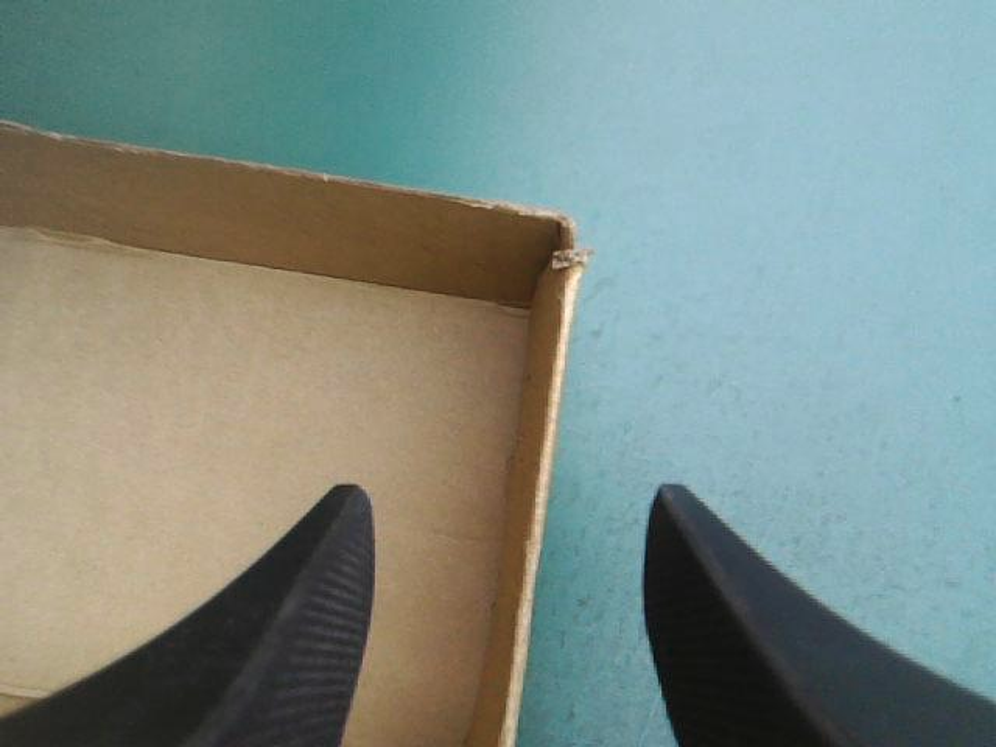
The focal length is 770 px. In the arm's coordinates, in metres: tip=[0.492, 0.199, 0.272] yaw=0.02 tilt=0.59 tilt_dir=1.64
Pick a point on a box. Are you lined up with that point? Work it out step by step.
Box: pixel (237, 338)
Spot straight below the gripper: (509, 526)
Gap right in the picture ~ -0.112 m
Gap up in the picture ~ 0.072 m
Picture right, in the arm's axes = (cos(yaw), sin(yaw)) = (cos(0.02), sin(0.02)) = (1.000, 0.020)
Picture up, in the arm's axes = (-sin(yaw), cos(yaw)) = (-0.020, 1.000)
Move = gap right * picture right + gap up * picture up = -0.112 * (1.000, 0.020) + 0.072 * (-0.020, 1.000) = (-0.113, 0.070) m
New position = tip + move = (0.492, 0.199) + (-0.113, 0.070) = (0.379, 0.269) m
Distance to move = sqrt((-0.113)**2 + 0.070**2) = 0.133 m
Lined up (within 0.02 m)? 0.133 >= 0.02, so no
